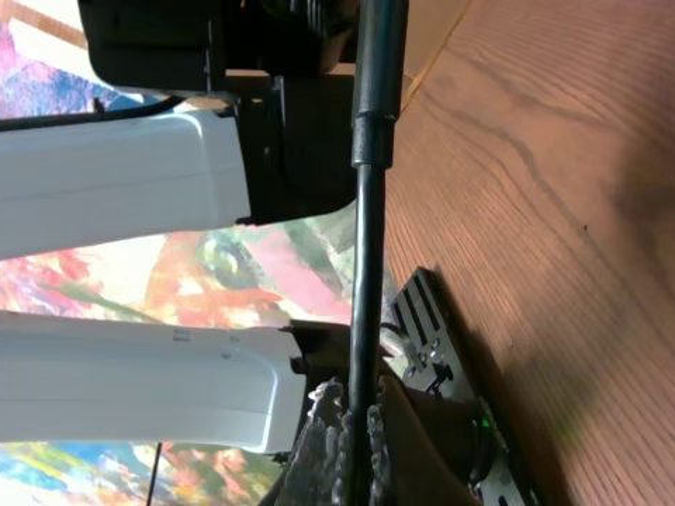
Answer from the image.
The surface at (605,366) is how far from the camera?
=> The depth is 27.5 centimeters.
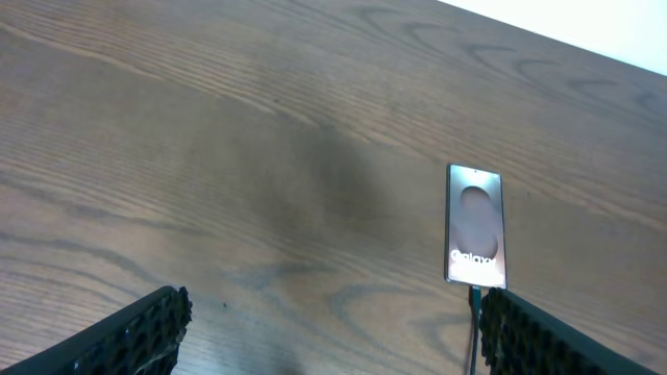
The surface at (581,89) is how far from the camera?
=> The depth is 58.8 centimeters.
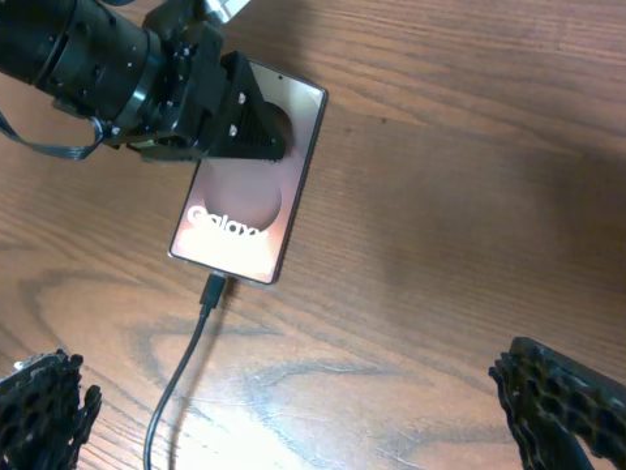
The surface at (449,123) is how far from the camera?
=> The depth is 32.5 centimeters.
